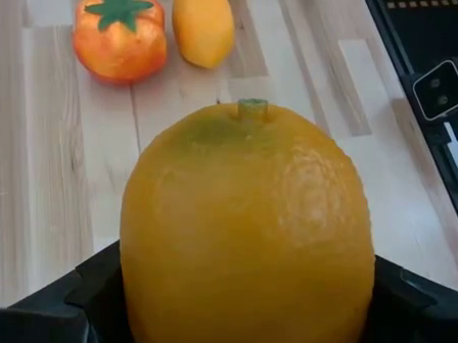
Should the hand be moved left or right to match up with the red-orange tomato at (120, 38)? Left.
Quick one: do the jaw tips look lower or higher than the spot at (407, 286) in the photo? Higher.
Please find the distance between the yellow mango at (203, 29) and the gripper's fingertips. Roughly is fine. 22 centimeters.
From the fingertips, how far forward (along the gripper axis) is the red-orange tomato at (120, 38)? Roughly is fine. 17 centimeters.
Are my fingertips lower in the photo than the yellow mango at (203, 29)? Yes.
